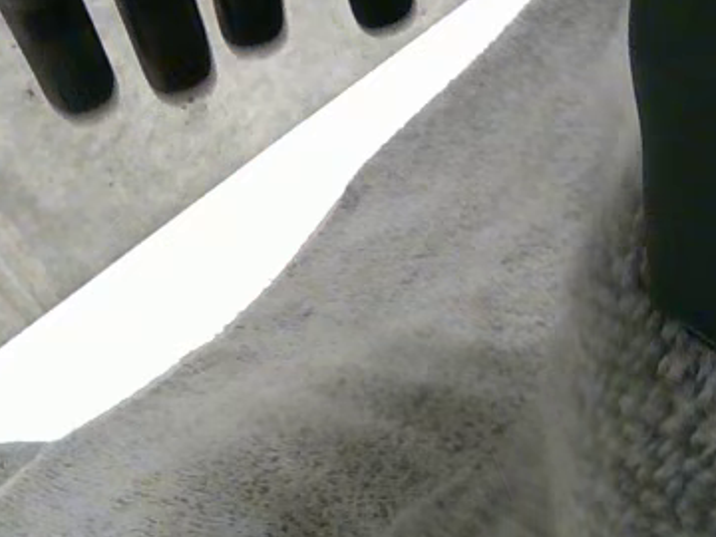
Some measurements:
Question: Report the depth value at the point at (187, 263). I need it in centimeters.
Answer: 57.4 centimeters

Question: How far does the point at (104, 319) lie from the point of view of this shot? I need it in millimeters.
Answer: 560 millimeters

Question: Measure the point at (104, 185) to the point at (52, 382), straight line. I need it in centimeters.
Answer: 21.0 centimeters

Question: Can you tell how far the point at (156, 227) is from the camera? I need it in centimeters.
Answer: 68.4 centimeters

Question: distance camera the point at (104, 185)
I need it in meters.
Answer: 0.660 meters

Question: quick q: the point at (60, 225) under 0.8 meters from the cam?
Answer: Yep

